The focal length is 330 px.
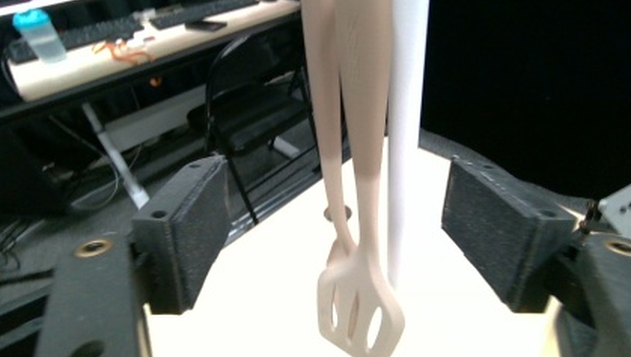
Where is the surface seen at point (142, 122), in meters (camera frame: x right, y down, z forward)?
(-0.816, -0.263, 1.537)

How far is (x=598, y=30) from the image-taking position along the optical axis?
94.1 centimetres

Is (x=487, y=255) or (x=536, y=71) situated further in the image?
(x=536, y=71)

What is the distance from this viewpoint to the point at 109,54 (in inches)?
40.49

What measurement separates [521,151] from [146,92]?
171.9cm

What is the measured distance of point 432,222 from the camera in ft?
1.764

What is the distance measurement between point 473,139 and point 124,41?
4.785 feet

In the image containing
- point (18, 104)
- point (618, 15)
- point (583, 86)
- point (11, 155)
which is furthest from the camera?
point (11, 155)

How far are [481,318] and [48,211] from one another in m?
1.683

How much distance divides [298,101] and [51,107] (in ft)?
2.691

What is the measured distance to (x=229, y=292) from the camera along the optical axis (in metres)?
0.474

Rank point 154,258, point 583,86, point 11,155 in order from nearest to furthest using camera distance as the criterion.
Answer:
1. point 154,258
2. point 583,86
3. point 11,155

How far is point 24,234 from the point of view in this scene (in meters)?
1.522

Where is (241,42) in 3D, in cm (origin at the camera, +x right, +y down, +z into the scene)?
(-21.3, -39.3, 94.5)

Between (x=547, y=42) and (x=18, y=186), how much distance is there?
1991 millimetres

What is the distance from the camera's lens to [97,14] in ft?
4.412

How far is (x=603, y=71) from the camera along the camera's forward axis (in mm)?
984

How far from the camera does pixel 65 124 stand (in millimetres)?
1570

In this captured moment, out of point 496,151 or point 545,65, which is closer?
point 545,65

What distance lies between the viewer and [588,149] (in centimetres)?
113.6

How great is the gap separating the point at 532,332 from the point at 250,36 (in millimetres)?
944

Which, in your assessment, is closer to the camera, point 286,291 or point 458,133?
point 286,291

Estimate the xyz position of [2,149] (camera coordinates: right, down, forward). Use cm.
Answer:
(-110.8, -10.1, 115.3)
